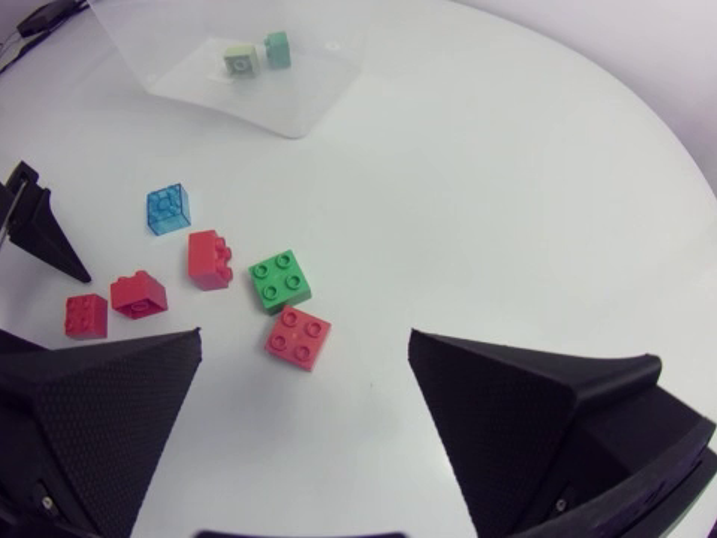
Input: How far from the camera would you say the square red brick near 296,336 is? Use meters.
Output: 0.201 m
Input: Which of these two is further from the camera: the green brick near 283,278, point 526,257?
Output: Point 526,257
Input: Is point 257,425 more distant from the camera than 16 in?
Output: No
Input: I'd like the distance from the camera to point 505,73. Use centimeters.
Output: 35.5 cm
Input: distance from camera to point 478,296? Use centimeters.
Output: 24.0 cm
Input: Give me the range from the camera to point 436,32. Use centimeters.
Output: 38.3 cm
